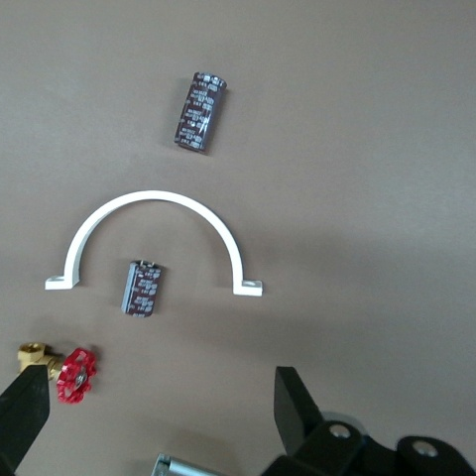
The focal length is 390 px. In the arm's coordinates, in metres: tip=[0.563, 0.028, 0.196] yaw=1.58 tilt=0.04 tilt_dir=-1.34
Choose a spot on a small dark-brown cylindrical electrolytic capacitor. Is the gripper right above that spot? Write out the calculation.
Small dark-brown cylindrical electrolytic capacitor: at (207, 88)
Spot straight below the gripper: (183, 286)
Error right in the picture ≈ 0.026 m
Error up in the picture ≈ 0.173 m
Picture right, in the arm's axes = (cos(yaw), sin(yaw)) = (cos(1.58), sin(1.58)) = (-0.009, 1.000)
Picture up, in the arm's axes = (-sin(yaw), cos(yaw)) = (-1.000, -0.009)
Move = error right × picture right + error up × picture up = 0.026 × (-0.009, 1.000) + 0.173 × (-1.000, -0.009) = (-0.173, 0.024) m
Target = tip + move = (0.563, 0.028) + (-0.173, 0.024) = (0.390, 0.052) m
Length of the move = √((-0.173)² + 0.024²) = 0.175 m
Lined up (within 0.02 m)? 0.175 ≥ 0.02, so no
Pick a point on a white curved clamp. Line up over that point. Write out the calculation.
White curved clamp: at (243, 287)
Spot straight below the gripper: (183, 286)
Error right in the picture ≈ 0.054 m
Error up in the picture ≈ 0.004 m
Picture right, in the arm's axes = (cos(yaw), sin(yaw)) = (cos(1.58), sin(1.58)) = (-0.009, 1.000)
Picture up, in the arm's axes = (-sin(yaw), cos(yaw)) = (-1.000, -0.009)
Move = error right × picture right + error up × picture up = 0.054 × (-0.009, 1.000) + 0.004 × (-1.000, -0.009) = (-0.004, 0.054) m
Target = tip + move = (0.563, 0.028) + (-0.004, 0.054) = (0.559, 0.082) m
Length of the move = √((-0.004)² + 0.054²) = 0.054 m
Lined up before the move (within 0.02 m)? 0.054 ≥ 0.02, so no
